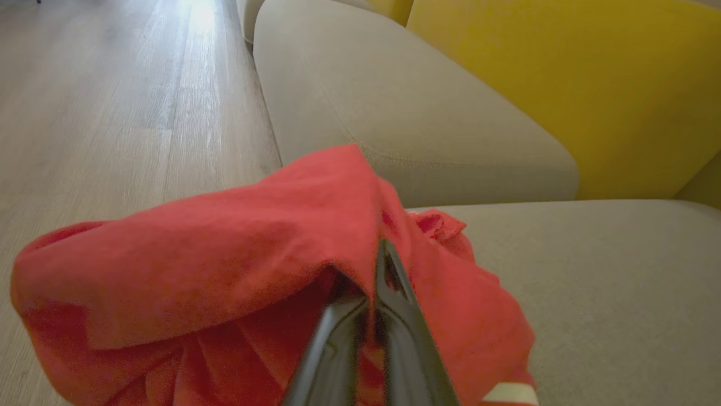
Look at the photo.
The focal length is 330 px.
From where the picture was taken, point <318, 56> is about 0.72 metres away.
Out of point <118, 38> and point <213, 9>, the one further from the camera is point <213, 9>.
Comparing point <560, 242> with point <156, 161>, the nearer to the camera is point <560, 242>.
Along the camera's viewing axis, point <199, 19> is 1.84 metres out.
